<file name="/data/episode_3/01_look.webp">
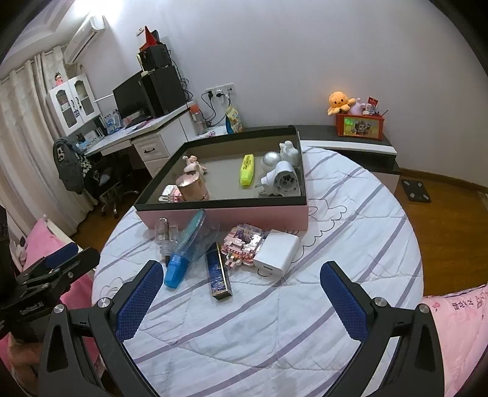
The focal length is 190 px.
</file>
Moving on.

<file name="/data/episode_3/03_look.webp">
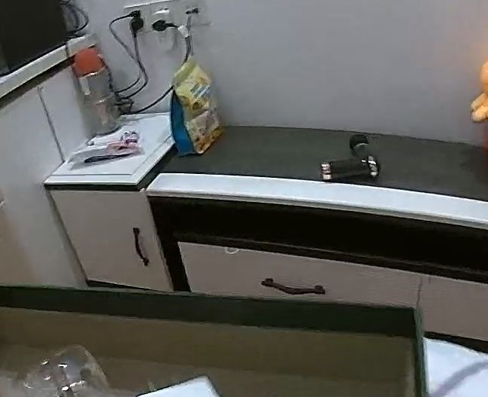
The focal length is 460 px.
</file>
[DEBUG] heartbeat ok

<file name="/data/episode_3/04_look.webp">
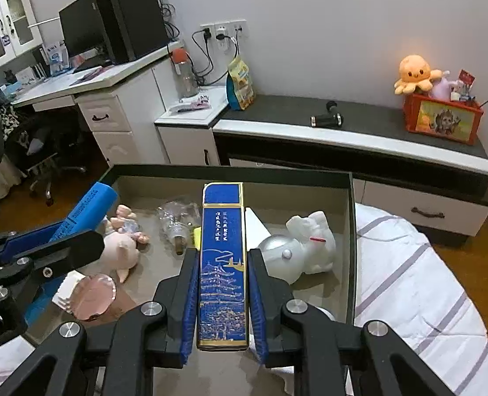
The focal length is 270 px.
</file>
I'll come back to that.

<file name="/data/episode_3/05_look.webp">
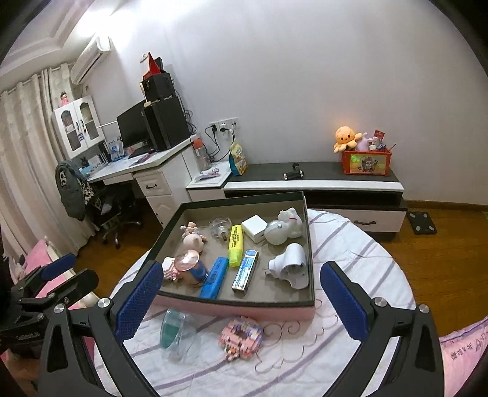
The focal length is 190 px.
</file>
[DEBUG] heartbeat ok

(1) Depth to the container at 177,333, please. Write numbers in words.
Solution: nine inches
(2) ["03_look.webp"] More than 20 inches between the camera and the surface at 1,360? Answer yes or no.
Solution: no
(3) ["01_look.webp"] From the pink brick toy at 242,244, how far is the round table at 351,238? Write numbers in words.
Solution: six inches
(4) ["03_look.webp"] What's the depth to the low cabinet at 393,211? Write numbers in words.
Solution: thirty-five inches
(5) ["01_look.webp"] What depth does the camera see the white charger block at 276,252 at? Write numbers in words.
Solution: eight inches
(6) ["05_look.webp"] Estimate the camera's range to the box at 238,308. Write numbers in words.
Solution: eight inches
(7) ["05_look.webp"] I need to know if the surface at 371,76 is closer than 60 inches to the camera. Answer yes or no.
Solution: yes
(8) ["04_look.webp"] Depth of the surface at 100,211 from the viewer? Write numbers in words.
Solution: five inches
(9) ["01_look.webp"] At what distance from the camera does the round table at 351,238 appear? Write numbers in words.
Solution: eight inches
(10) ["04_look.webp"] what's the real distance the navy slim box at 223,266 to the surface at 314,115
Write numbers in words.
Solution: forty-three inches
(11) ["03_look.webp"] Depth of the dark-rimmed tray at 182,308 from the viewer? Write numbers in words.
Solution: nine inches
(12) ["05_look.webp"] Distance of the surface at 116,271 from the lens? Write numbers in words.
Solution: fifty-four inches
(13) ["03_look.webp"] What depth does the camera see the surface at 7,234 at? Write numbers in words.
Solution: forty-three inches
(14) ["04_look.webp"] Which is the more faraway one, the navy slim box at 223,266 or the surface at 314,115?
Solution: the surface at 314,115
